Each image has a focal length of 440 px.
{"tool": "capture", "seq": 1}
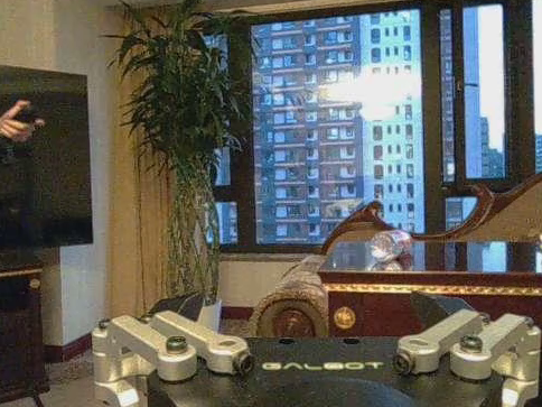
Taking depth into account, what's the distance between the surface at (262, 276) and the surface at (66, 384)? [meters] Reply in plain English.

A string stretched from the surface at (262, 276) to the surface at (66, 384) would measure 1.17 meters.

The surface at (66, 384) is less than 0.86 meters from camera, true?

no

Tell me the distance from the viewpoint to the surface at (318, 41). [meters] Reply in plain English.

The estimated depth of the surface at (318, 41) from the camera is 2.66 meters.

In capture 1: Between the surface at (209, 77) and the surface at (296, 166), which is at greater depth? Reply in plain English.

Ranking the surface at (209, 77) and the surface at (296, 166) by depth, the farther comes out as the surface at (296, 166).

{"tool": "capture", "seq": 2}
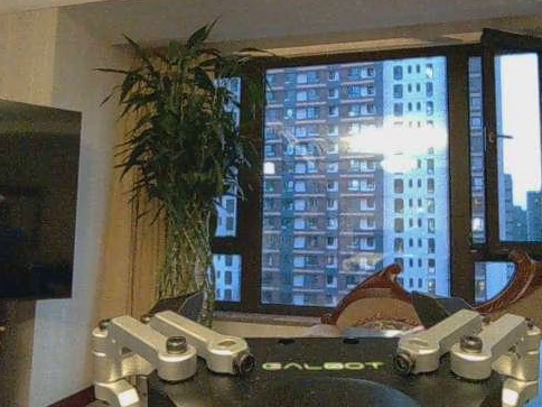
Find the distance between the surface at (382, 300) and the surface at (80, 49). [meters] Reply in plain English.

A string stretched from the surface at (382, 300) to the surface at (80, 49) would measure 1.81 meters.

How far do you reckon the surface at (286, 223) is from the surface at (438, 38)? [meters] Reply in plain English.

Measured in 3D, the distance from the surface at (286, 223) to the surface at (438, 38) is 1.35 meters.

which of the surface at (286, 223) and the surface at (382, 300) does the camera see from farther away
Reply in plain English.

Comparing the surface at (382, 300) and the surface at (286, 223), the more distant object is the surface at (286, 223).

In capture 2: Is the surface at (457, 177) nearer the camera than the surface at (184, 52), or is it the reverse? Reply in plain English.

Of the surface at (457, 177) and the surface at (184, 52), nearest the camera position is the surface at (184, 52).

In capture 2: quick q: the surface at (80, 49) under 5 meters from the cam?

yes

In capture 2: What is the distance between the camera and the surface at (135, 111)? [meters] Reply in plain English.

The surface at (135, 111) appears at a camera distance of 2.31 meters.

